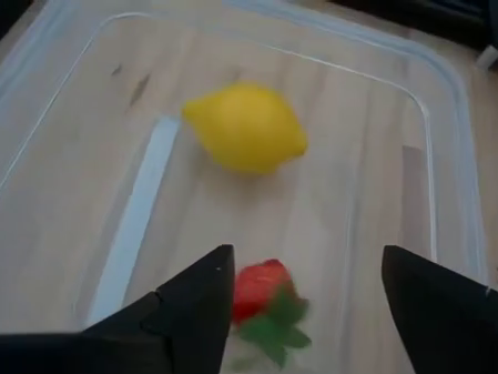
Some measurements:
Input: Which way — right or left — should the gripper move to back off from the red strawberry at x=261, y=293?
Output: right
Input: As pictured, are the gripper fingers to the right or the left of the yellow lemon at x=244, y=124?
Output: right
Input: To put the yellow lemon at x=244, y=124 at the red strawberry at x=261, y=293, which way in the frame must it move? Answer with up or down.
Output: down
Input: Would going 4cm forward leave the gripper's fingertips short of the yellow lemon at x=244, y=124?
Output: yes
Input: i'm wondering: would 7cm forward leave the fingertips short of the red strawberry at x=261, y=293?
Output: no
